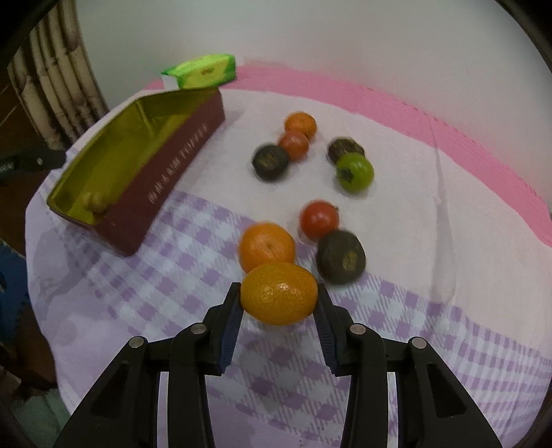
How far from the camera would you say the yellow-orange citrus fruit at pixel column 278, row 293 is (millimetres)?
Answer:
97 millimetres
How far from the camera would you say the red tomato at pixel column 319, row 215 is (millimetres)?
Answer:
154 millimetres
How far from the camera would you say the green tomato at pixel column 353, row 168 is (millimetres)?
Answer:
175 millimetres
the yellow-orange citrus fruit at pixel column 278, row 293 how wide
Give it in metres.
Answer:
0.038 metres
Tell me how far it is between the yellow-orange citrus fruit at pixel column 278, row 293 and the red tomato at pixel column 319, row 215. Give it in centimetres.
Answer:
7.6 centimetres
